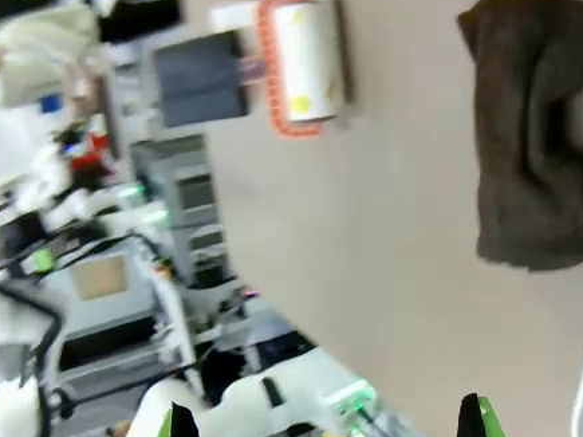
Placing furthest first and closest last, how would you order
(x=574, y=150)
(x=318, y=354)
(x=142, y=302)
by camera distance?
(x=142, y=302) → (x=318, y=354) → (x=574, y=150)

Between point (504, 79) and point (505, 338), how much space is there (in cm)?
19.4

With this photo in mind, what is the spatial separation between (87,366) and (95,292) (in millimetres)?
2470

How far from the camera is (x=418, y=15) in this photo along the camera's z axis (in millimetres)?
336

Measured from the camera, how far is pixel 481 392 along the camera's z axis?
1.218ft

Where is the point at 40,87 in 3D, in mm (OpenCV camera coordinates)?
(-2341, -1269, 4083)

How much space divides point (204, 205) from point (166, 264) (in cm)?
35.4

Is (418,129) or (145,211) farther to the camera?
(145,211)

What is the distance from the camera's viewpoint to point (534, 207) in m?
0.241

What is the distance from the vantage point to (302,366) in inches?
32.26

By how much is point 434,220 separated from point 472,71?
0.415ft

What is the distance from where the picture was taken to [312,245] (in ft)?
1.944

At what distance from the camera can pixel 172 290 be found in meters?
2.322

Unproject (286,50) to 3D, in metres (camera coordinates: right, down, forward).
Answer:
(-0.005, -0.148, 0.414)

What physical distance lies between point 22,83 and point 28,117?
36.0 cm

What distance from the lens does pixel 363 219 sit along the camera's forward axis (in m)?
0.478

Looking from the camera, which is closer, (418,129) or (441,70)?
(441,70)

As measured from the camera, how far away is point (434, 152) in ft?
1.186

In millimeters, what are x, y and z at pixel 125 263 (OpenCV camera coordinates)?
(-1082, 276, 3053)

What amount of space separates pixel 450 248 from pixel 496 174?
0.402 ft

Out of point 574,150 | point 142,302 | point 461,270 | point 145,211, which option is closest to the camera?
point 574,150

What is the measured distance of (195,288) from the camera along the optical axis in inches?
88.58

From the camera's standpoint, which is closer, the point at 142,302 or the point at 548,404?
the point at 548,404
